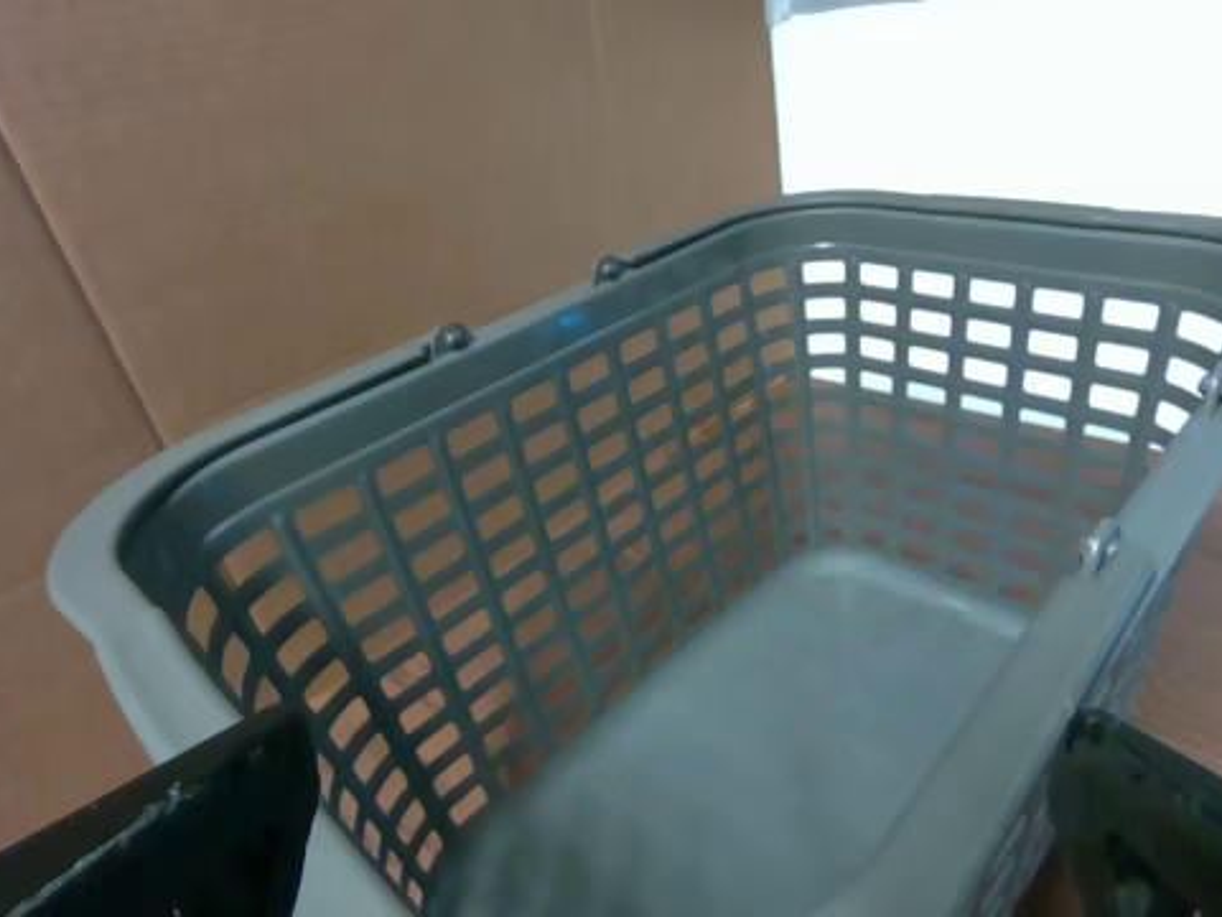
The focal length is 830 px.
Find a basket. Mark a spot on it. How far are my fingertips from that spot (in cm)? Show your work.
Where the fingertips would meet: at (670, 751), depth ≈ 9.5 cm
Basket: at (940, 385), depth ≈ 48.2 cm
Ahead = object depth − fingertip depth = 48.2 − 9.5 = 38.7 cm
Right of the fingertips ≈ 15.3 cm
Down from the fingertips ≈ -7.6 cm
Distance = √(ahead² + right² + down²) = √(38.7² + 15.3² + (-7.6)²) = 42.3 cm
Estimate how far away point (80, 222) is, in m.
0.395
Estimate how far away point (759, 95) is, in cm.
75.3
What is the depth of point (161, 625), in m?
0.220
